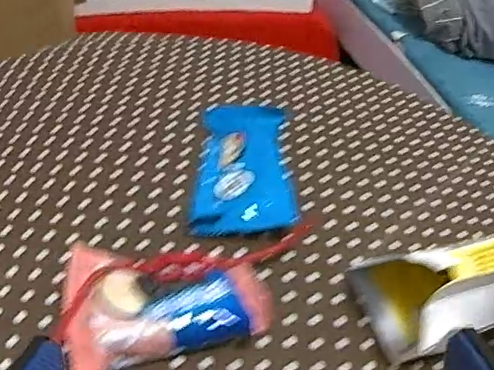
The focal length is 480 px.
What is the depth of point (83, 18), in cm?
111.9
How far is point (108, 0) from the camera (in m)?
1.145
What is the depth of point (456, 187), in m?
0.297
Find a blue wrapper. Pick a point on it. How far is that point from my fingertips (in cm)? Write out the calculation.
Where the fingertips would meet: pixel (250, 329), depth ≈ 13.1 cm
Blue wrapper: pixel (246, 194), depth ≈ 25.0 cm
Ahead = object depth − fingertip depth = 25.0 − 13.1 = 11.9 cm
Right of the fingertips ≈ -0.2 cm
Down from the fingertips ≈ -4.0 cm
Straight-line distance = √(ahead² + right² + down²) = √(11.9² + (-0.2)² + (-4.0)²) = 12.6 cm
